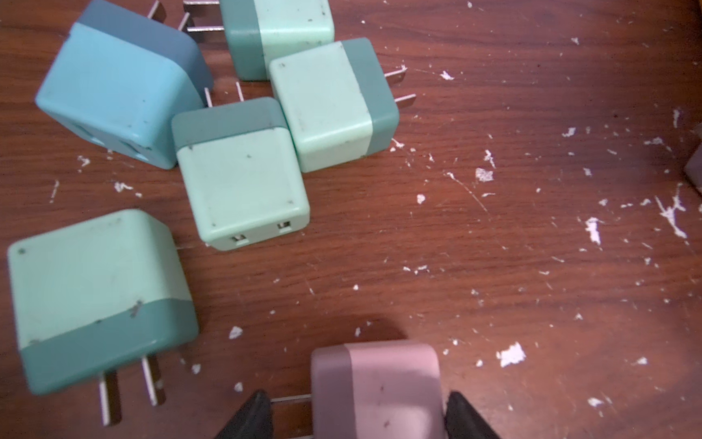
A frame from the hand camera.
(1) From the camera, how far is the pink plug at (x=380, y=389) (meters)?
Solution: The depth is 0.083 m.
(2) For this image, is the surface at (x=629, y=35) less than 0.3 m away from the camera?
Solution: yes
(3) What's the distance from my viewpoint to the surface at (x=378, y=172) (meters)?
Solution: The depth is 0.138 m.
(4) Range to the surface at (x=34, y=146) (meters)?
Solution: 0.117 m.
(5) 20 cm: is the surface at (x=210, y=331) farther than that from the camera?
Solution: no
